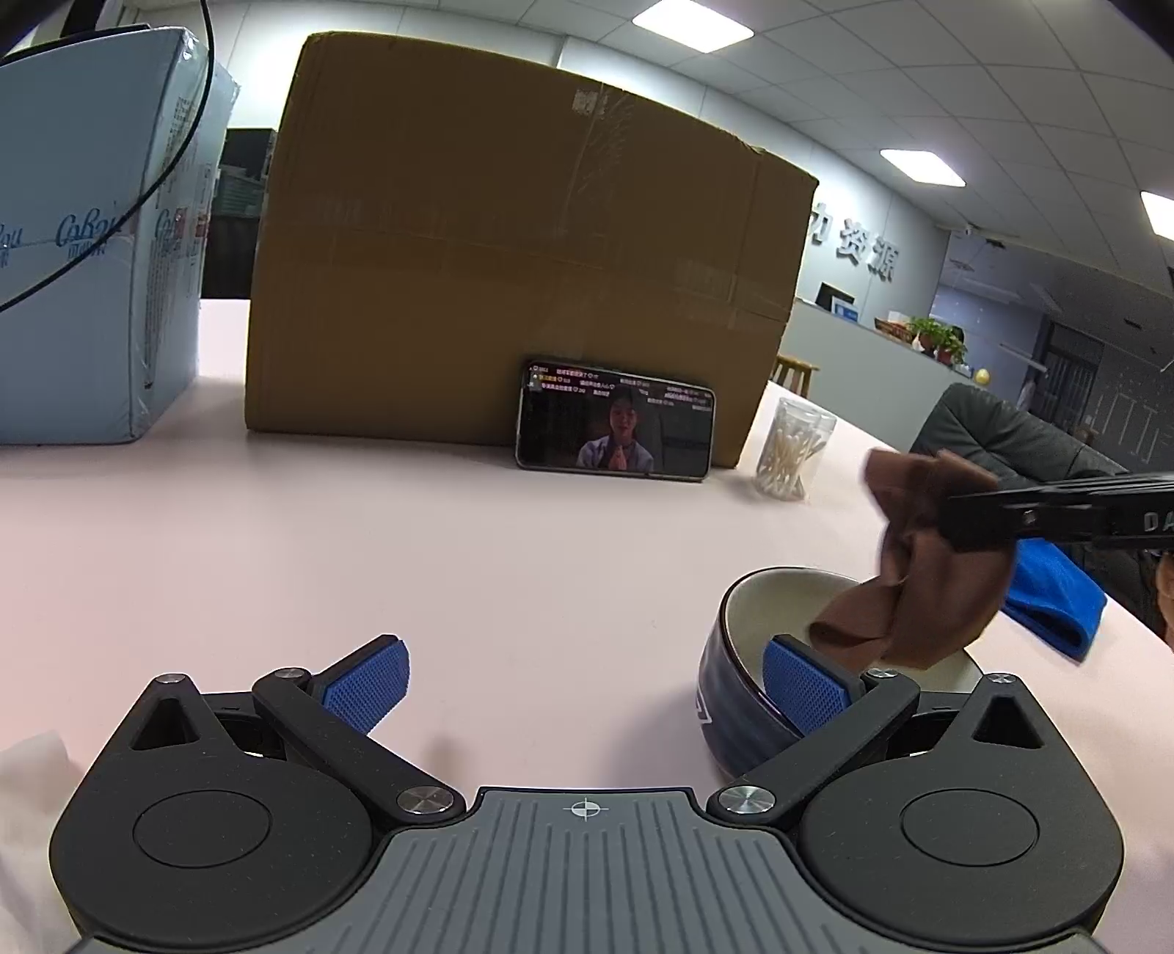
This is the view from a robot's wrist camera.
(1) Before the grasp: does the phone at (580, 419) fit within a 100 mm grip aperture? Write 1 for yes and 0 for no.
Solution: 1
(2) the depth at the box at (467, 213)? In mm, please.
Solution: About 288 mm.
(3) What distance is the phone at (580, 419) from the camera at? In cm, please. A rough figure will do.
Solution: About 36 cm.
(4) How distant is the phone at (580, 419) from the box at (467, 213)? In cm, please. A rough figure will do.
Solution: About 15 cm.
